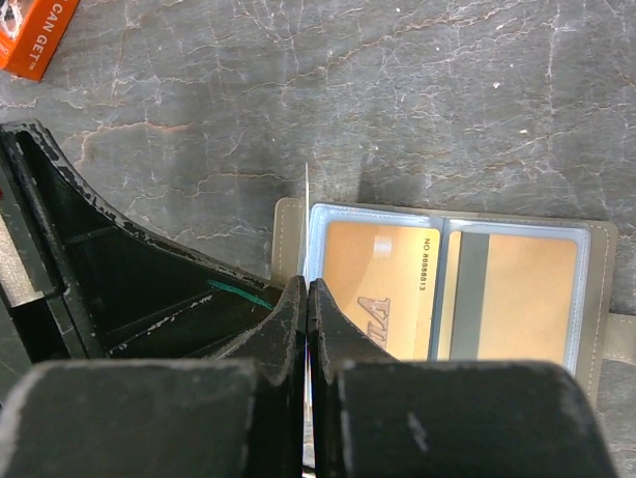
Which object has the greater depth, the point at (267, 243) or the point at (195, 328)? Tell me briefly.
My answer is the point at (267, 243).

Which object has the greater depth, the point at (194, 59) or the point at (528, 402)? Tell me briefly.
My answer is the point at (194, 59).

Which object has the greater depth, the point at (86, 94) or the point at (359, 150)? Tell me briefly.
My answer is the point at (86, 94).

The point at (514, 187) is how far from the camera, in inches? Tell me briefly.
7.7 in from the camera.

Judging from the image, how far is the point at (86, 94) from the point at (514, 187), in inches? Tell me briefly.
~10.4 in

